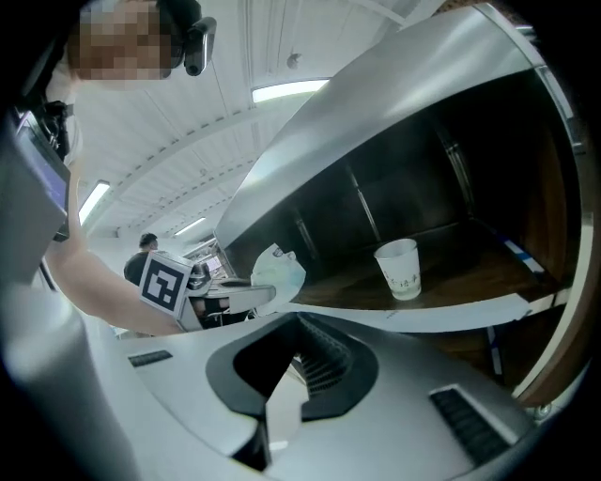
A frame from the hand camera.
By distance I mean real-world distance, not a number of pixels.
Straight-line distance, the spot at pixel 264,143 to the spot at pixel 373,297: 3.239 m.
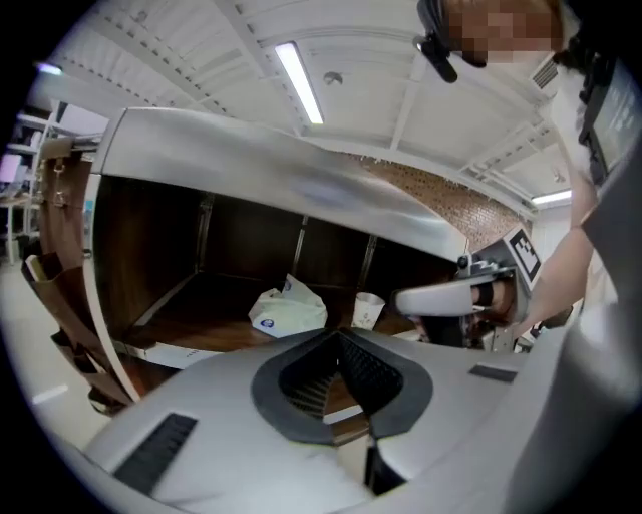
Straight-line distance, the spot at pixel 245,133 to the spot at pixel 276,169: 0.053 m.
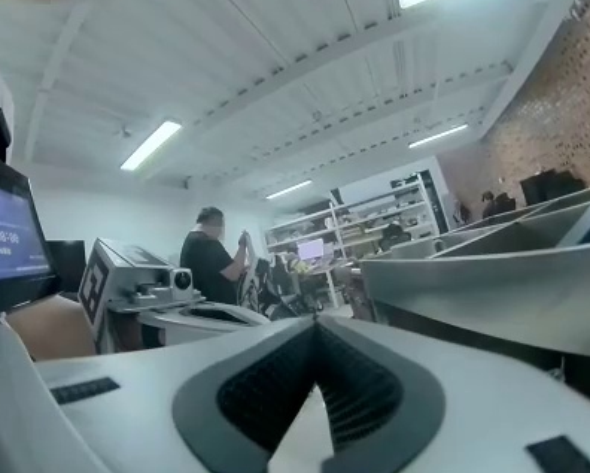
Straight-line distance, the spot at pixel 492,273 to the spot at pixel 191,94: 2.697 m.
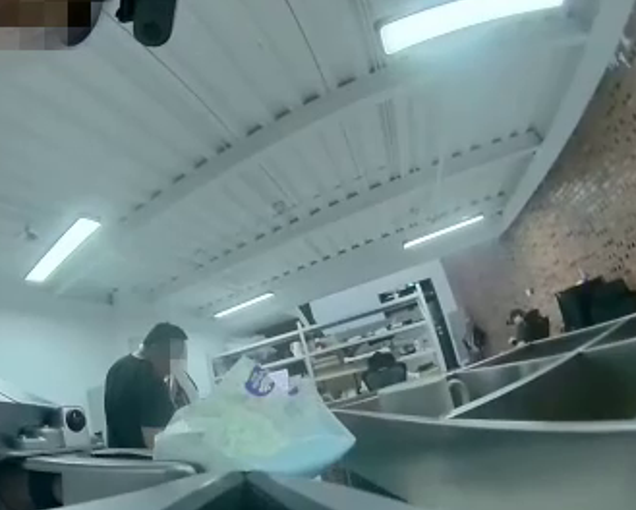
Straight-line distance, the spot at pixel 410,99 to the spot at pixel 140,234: 2.740 m.
